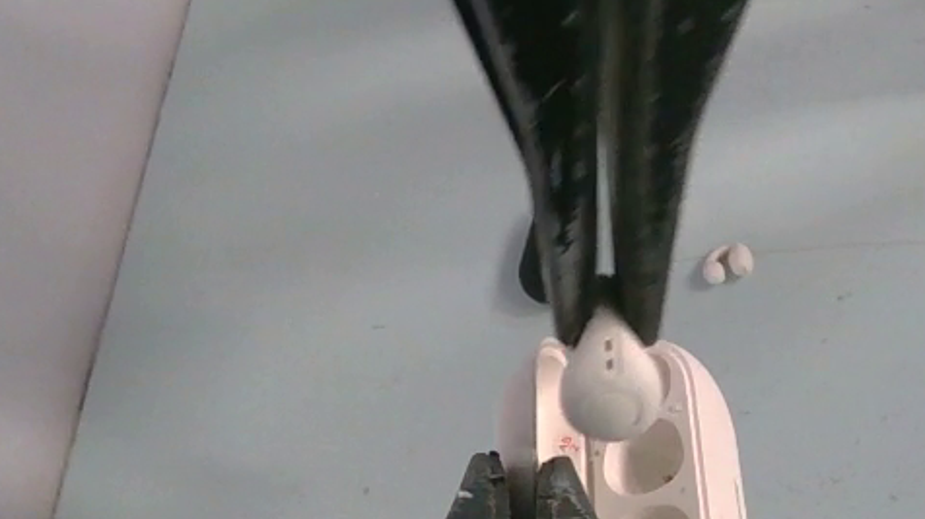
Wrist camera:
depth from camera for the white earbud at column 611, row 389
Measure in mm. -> 127 mm
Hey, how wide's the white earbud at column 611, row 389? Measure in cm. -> 1.6 cm
